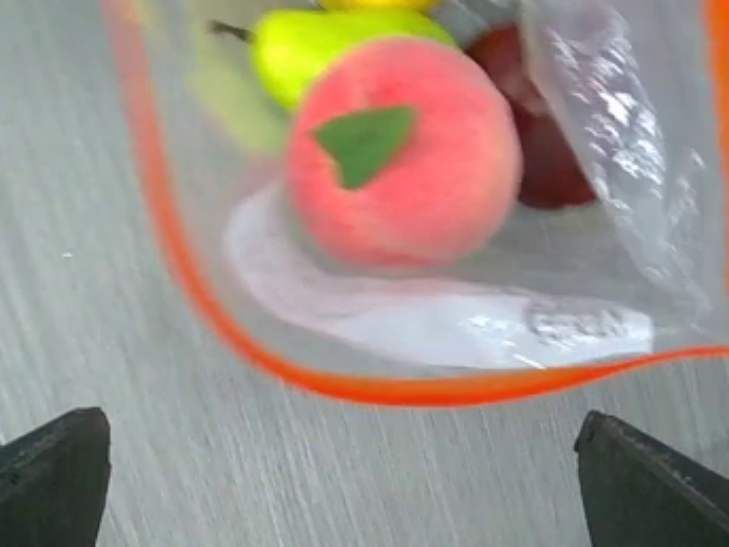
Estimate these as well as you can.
How far is the spot at pixel x=174, y=291 from me, looking through this camera?
A: 0.649 meters
B: 0.148 meters
C: 0.242 meters
D: 0.397 meters
D
Is the spot at pixel x=293, y=83 nearer the camera than the spot at pixel x=507, y=425, or is it the reverse?
A: the spot at pixel x=507, y=425
B: the spot at pixel x=293, y=83
B
I need to know: is the spot at pixel x=301, y=64 nearer the camera than the spot at pixel x=58, y=60 is?
A: Yes
B: No
A
How far off is the spot at pixel x=246, y=408 from whoever took this picture?
A: 0.192 meters
B: 0.402 meters
B
Less than 0.17 meters from the camera: is that where the spot at pixel x=251, y=7 is?
A: Yes
B: No
B
Estimate the true distance between the spot at pixel x=174, y=291 and the spot at pixel x=251, y=7.
A: 0.137 meters
B: 0.068 meters
A
Estimate the distance that separates the spot at pixel x=507, y=425 and the spot at pixel x=293, y=83.
A: 0.204 meters
B: 0.128 meters
C: 0.326 meters
A
